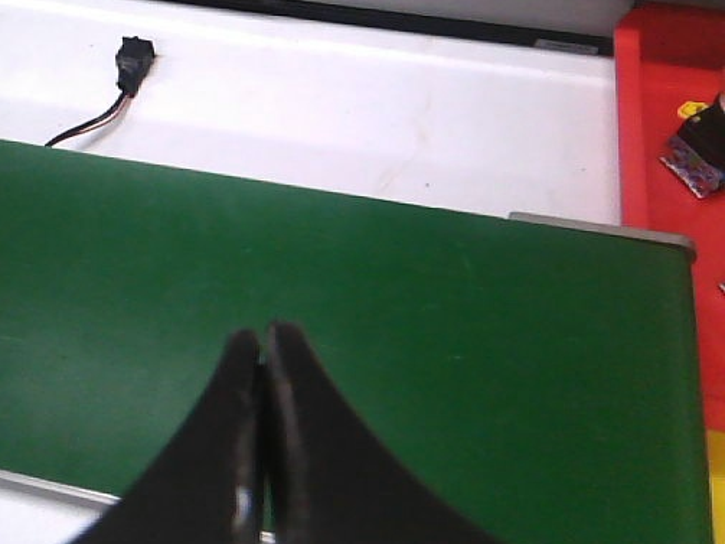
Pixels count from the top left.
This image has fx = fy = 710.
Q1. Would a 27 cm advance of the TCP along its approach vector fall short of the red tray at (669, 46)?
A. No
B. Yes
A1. B

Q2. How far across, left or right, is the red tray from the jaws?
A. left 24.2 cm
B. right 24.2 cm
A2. B

